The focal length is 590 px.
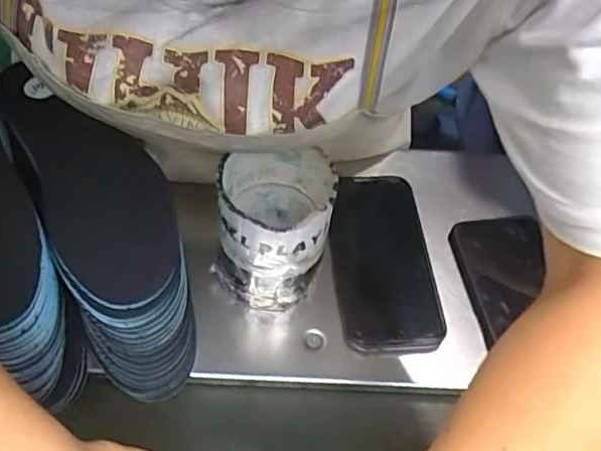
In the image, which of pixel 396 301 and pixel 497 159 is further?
pixel 497 159

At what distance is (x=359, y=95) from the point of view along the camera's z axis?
11.50 inches

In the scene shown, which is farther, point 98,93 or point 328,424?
point 328,424

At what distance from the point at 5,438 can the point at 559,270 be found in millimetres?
246

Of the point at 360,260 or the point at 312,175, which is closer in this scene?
the point at 312,175

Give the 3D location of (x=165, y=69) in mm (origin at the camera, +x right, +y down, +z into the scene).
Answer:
(-62, -72, 268)

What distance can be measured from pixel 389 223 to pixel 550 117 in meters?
0.293

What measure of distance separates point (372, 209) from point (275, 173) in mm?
122

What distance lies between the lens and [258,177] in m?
0.460

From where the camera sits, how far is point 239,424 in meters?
0.448

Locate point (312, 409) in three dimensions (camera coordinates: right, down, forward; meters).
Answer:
(0.009, 0.142, 0.455)

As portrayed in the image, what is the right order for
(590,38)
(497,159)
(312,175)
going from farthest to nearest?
(497,159) → (312,175) → (590,38)

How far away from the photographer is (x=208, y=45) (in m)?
0.267

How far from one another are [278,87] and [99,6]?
8.7 cm

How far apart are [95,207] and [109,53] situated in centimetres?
14.8

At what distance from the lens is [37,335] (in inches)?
14.33

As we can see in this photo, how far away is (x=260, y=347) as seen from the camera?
56.7 centimetres

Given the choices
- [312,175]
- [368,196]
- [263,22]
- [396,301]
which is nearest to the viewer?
[263,22]

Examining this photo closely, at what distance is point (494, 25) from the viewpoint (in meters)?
0.250

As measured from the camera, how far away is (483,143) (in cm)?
83.2

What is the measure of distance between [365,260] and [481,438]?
302mm

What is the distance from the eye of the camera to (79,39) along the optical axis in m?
0.256

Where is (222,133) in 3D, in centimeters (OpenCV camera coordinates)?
(-4.0, -4.8, 30.2)
